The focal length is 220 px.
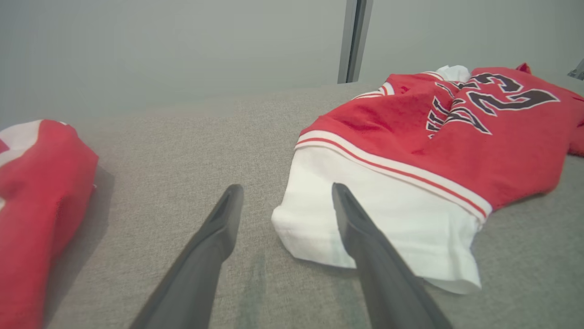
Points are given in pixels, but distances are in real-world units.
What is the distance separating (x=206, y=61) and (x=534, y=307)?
632mm

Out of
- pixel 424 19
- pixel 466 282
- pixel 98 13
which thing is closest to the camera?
pixel 466 282

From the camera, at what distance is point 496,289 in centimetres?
12.5

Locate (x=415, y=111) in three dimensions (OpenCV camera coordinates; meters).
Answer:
(0.122, -0.063, 0.220)

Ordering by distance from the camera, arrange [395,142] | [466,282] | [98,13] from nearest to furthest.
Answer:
1. [466,282]
2. [395,142]
3. [98,13]

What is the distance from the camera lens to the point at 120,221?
157mm

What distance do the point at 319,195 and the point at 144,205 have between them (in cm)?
13.2

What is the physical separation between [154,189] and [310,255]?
0.447ft

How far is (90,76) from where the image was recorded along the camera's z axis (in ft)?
1.569

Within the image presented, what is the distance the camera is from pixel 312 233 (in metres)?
0.126

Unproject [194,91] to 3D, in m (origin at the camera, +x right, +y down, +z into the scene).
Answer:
(-0.248, -0.208, 0.558)

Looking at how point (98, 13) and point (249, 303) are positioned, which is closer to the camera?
point (249, 303)

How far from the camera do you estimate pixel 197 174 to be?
0.190 meters

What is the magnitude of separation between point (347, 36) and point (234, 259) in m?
0.618

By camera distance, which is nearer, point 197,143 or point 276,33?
point 197,143

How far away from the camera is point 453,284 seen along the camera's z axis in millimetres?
114

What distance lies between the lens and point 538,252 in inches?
5.50

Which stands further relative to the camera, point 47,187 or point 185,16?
point 185,16

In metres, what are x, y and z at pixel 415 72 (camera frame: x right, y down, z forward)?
(0.378, -0.314, 0.679)

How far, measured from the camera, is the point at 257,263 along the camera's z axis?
13.4 centimetres

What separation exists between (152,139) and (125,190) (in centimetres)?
7.7

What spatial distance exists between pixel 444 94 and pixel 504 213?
0.459 feet

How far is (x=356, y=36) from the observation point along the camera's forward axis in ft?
1.896
